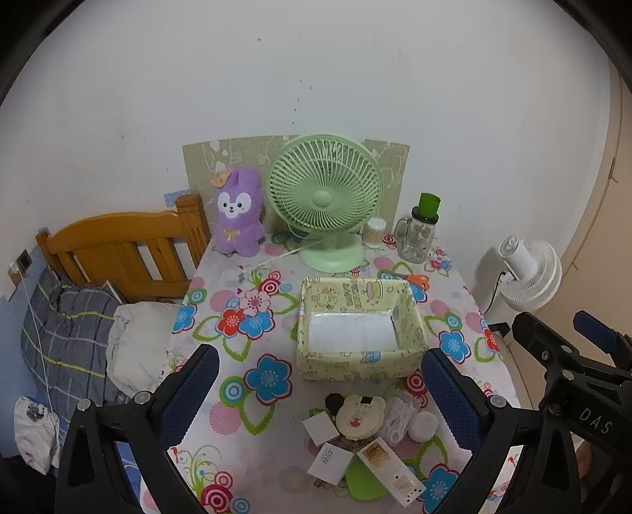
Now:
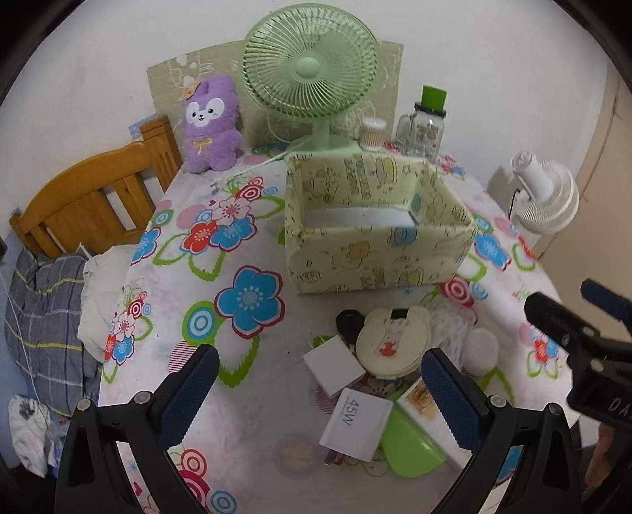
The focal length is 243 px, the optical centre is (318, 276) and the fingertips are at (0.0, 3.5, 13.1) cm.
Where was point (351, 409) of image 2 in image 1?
[328, 454]
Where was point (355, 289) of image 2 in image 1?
[340, 380]
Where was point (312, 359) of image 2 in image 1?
[307, 423]
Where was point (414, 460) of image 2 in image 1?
[365, 490]
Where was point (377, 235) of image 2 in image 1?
[353, 358]
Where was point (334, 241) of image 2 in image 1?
[327, 361]
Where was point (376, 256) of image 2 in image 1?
[353, 366]
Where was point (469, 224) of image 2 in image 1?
[422, 345]
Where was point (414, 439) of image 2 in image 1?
[366, 476]
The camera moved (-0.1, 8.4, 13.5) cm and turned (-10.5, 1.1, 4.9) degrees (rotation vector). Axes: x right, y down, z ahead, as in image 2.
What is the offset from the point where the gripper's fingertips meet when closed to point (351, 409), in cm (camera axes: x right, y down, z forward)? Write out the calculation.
Same point in image 1: (328, 454)
Lens distortion: too large to triangulate
Depth by eye ≈ 17.9 cm
Right of the camera ≈ 2.7 cm
Down from the camera ≈ 11.0 cm
Offset = (right, down, depth) − fingertips = (2.7, 11.0, 17.9) − (0.0, 3.5, 13.1) = (2.7, 7.5, 4.8) cm
Would closing now pinch that exact spot? no
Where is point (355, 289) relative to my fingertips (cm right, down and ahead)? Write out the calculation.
Same point in image 1: (340, 380)
Lens distortion: too large to triangulate
Depth by eye ≈ 27.3 cm
Right of the camera = (x − centre x) × depth / focal length = (355 − 318) × 27.3 / 243 = 4.2 cm
Down from the camera = (y − centre y) × depth / focal length = (289 − 276) × 27.3 / 243 = 1.5 cm
Offset = (right, down, depth) − fingertips = (4.2, 1.5, 27.3) − (0.0, 3.5, 13.1) = (4.2, -2.0, 14.2) cm
Would closing now pinch that exact spot? no
